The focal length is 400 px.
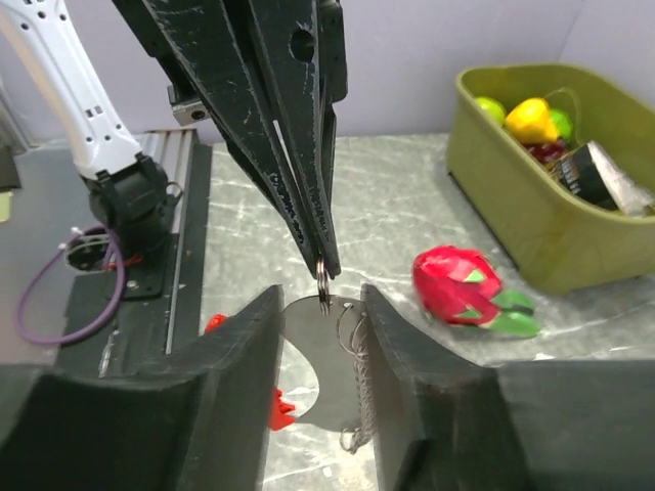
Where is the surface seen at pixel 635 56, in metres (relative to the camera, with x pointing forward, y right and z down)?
(0.646, 0.487, -0.303)

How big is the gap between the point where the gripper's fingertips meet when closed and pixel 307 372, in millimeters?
344

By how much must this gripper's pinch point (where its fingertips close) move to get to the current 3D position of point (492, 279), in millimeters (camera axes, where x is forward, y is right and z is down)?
(320, 190, 24)

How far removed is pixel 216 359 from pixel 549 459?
0.065m

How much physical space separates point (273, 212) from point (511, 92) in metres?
0.469

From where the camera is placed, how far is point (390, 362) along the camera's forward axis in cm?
8.1

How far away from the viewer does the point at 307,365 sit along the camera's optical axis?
1.547ft

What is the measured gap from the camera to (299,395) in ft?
1.470

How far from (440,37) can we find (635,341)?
58.0cm

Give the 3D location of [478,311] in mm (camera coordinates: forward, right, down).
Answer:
(474, 169, 80)

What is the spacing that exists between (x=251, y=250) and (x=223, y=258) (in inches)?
1.61

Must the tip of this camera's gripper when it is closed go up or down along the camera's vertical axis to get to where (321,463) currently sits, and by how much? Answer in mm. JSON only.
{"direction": "down", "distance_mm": 203}

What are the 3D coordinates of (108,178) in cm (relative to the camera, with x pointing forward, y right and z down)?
(45.3, -25.6, -7.4)

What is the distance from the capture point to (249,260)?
0.578m

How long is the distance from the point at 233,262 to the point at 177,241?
3.76 inches

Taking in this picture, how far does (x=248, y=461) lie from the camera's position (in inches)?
3.81

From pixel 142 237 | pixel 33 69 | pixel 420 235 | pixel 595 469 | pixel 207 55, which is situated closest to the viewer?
pixel 595 469

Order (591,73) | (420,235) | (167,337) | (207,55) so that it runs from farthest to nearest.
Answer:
(591,73) → (420,235) → (167,337) → (207,55)

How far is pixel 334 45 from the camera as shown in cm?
15.5

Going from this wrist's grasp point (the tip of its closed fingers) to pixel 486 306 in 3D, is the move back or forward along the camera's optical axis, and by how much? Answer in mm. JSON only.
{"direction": "forward", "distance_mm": 324}

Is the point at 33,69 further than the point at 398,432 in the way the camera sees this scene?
Yes

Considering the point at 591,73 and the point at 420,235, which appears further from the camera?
the point at 591,73

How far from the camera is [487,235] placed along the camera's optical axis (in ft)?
2.095

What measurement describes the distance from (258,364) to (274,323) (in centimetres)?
2.8

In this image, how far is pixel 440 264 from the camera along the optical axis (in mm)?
472

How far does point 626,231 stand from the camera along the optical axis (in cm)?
44.3

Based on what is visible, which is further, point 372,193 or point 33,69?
point 372,193
